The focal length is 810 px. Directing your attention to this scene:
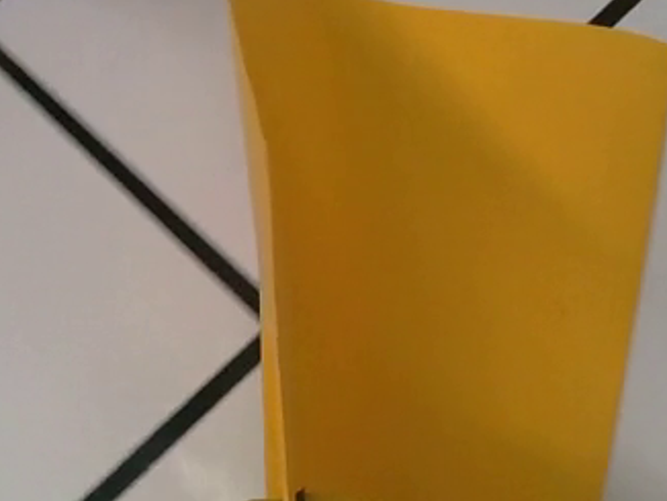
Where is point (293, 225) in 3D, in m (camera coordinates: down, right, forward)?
(-0.004, -0.007, 0.131)

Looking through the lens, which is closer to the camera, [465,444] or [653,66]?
[465,444]

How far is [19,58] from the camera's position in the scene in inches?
6.20

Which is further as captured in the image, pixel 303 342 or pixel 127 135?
pixel 127 135

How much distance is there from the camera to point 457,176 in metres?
0.13

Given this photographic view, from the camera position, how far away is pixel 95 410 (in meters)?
0.12

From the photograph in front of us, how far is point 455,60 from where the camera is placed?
14.3 cm

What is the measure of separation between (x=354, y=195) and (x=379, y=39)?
0.03 metres

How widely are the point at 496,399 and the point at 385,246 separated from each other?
0.03 metres

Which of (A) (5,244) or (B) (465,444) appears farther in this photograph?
(A) (5,244)

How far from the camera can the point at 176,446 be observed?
11.9cm

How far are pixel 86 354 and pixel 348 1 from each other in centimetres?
8.0

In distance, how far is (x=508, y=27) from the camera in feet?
0.48

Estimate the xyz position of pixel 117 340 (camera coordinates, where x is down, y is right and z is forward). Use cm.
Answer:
(1.4, -3.5, 12.8)

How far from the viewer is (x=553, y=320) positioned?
12.1 cm

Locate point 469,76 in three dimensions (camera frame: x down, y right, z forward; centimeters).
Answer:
(-3.0, 2.3, 14.1)

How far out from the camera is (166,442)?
120mm

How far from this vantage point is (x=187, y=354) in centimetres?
12.6

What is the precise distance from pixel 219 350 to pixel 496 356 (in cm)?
4.2

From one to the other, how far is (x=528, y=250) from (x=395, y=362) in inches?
1.08

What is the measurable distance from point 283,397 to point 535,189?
5.2cm
